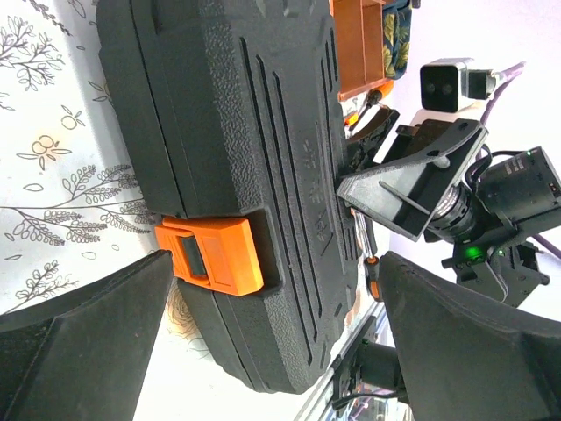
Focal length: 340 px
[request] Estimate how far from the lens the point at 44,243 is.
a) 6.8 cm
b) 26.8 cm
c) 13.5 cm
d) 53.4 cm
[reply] c)
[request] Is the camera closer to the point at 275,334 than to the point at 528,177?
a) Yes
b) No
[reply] a)
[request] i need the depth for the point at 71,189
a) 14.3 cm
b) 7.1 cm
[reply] a)
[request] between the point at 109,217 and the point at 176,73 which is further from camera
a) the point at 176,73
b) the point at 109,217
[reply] b)
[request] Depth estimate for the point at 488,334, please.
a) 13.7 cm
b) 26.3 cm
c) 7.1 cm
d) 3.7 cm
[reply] c)
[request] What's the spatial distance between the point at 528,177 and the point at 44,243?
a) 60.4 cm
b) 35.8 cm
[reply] b)
